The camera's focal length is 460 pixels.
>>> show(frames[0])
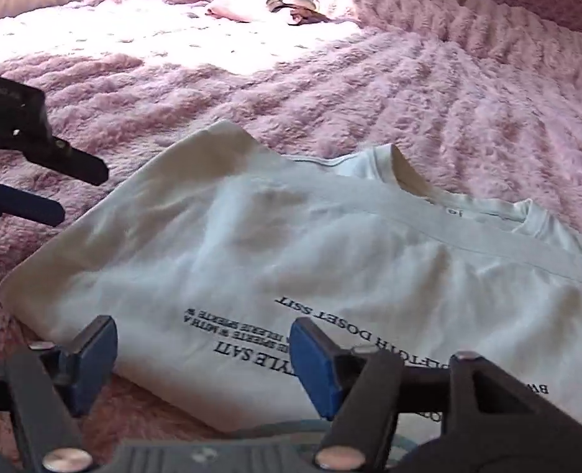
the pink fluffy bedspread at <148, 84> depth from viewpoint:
0.607 m
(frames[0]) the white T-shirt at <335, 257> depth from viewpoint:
0.323 m
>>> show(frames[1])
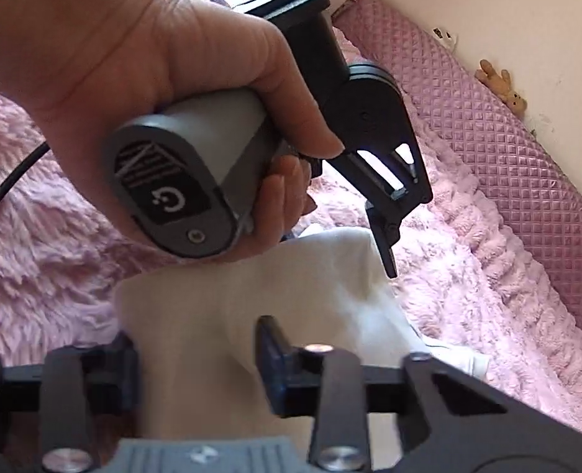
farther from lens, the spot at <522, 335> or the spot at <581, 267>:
The spot at <581, 267>
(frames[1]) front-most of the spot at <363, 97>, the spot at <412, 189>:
The spot at <363, 97>
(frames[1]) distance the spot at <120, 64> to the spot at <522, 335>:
1.305 m
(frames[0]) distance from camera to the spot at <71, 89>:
0.546 m
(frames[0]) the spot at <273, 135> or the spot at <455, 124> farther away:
The spot at <455, 124>
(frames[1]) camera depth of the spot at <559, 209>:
1.692 m
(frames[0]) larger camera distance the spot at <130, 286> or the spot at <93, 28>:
The spot at <93, 28>
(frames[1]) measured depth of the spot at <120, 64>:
0.117 m
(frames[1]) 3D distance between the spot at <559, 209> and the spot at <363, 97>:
1.836 m
